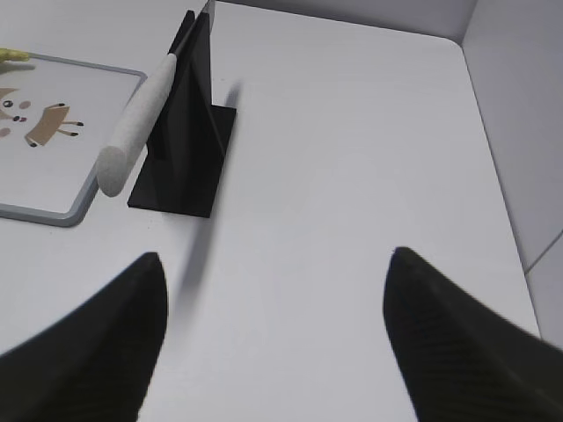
Is the black stand at (190,135) leftward or rightward of the gripper?
A) right
B) left
B
